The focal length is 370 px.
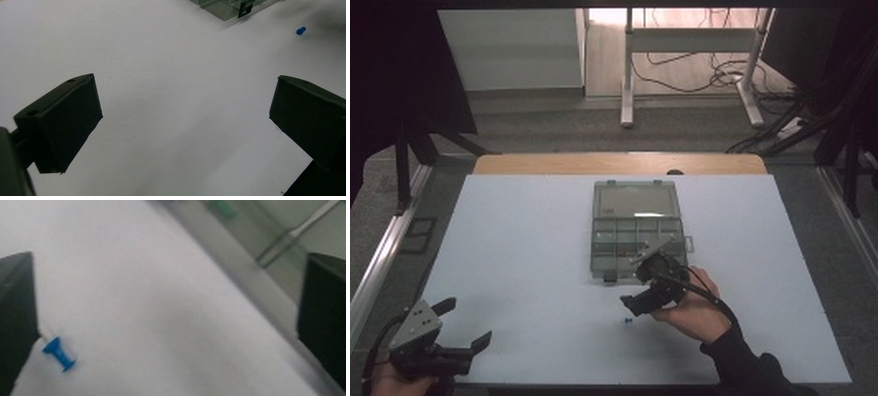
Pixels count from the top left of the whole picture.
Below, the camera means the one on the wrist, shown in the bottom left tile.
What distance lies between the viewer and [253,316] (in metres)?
0.162

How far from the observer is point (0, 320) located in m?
0.073

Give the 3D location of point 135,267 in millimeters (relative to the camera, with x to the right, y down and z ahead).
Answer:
(-17, -14, 162)

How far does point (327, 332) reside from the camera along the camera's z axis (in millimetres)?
83

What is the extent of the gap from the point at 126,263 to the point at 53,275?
3.3cm

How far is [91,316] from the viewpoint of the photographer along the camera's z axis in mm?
157

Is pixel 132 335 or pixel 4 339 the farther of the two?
pixel 132 335

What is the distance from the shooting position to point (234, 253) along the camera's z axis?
166 mm

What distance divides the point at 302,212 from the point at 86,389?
0.402 ft

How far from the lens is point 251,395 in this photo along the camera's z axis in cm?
15.7

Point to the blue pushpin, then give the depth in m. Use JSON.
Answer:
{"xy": [62, 355], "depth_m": 0.148}

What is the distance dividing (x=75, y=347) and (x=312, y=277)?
0.102 meters

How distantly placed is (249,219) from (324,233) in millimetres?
51

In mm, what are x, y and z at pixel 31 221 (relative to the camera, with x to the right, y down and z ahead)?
(-65, -35, 163)

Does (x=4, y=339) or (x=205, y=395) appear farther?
(x=205, y=395)

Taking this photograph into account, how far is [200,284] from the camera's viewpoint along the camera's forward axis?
0.163 meters

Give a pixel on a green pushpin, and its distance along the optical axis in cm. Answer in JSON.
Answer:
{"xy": [220, 207], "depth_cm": 15.2}

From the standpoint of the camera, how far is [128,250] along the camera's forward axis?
0.536 ft
